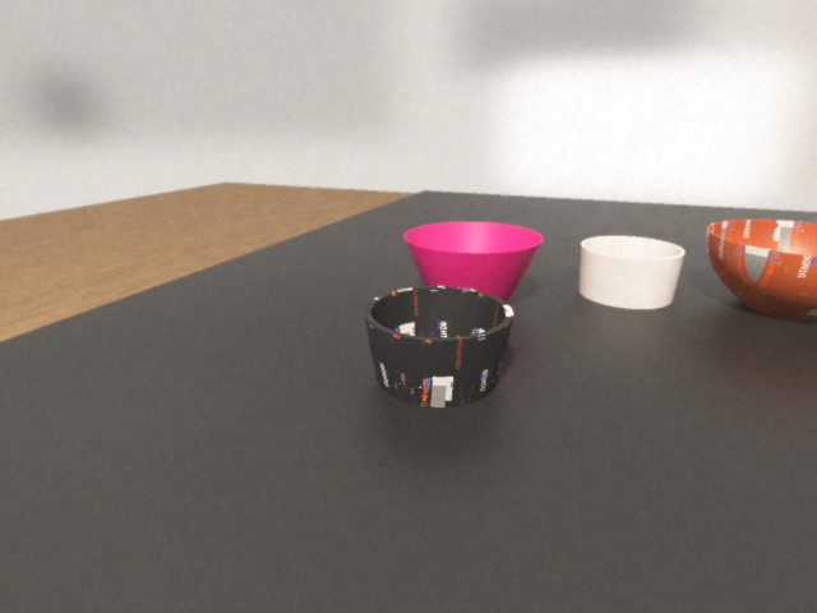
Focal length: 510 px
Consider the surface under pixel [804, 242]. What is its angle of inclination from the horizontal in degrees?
73 deg.

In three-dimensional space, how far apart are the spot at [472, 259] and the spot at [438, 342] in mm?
138 mm.

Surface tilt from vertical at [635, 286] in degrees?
3 deg.

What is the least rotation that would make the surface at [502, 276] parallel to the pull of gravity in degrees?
24 deg.

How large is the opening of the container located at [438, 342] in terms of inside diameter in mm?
86 mm.

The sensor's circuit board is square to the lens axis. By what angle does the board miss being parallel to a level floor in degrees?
69 deg.

